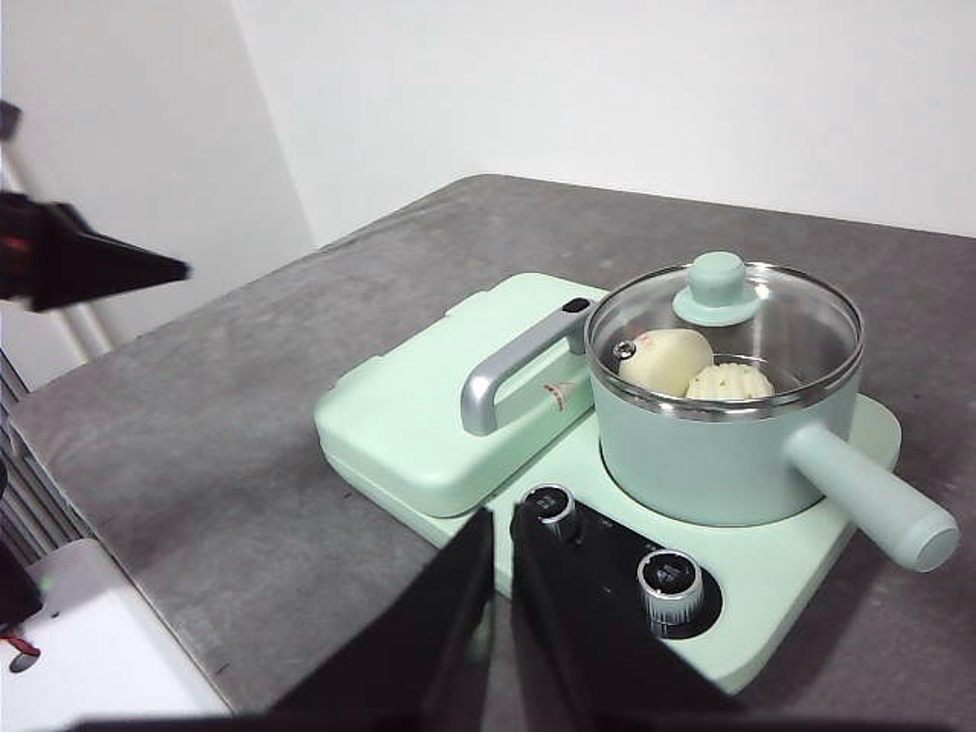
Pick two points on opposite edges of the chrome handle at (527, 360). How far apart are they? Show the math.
Real size ≈ 12.6 cm
Edges: (461, 419), (594, 303)
Apparent size = √((594 − 461)² + (419 − 303)²) = 176 px
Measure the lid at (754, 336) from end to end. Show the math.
Real size ≈ 15.1 cm
Edges: (586, 336), (862, 336)
Apparent size = 862 − 586 = 276 px
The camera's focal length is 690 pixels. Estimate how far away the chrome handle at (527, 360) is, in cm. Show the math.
Distance from the camera = focal length × real size ÷ apparent size = 690 × 12.6 ÷ 176 = 49.4 cm
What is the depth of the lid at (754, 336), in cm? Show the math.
Distance from the camera = focal length × real size ÷ apparent size = 690 × 15.1 ÷ 276 = 37.8 cm
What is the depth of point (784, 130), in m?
0.79
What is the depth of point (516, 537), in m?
0.11
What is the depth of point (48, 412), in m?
0.77
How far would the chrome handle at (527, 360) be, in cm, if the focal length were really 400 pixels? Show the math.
Distance from the camera = focal length × real size ÷ apparent size = 400 × 12.6 ÷ 176 = 28.6 cm
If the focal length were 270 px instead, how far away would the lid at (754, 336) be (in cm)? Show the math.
Distance from the camera = focal length × real size ÷ apparent size = 270 × 15.1 ÷ 276 = 14.8 cm
